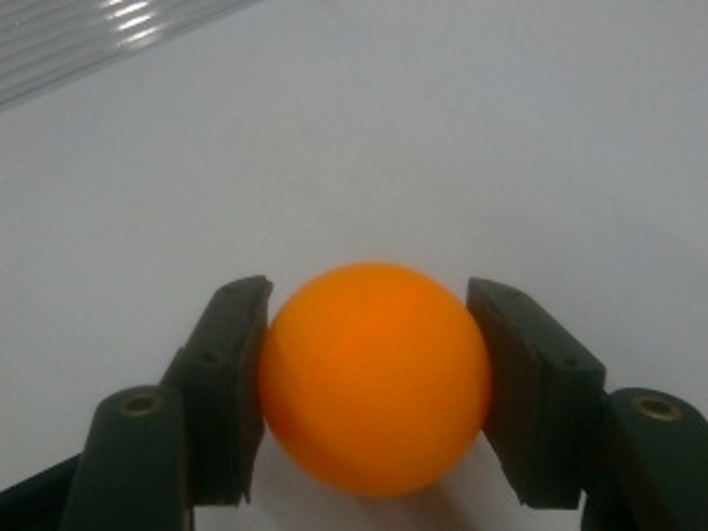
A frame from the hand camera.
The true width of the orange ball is 34 millimetres.
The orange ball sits 69 millimetres from the camera.
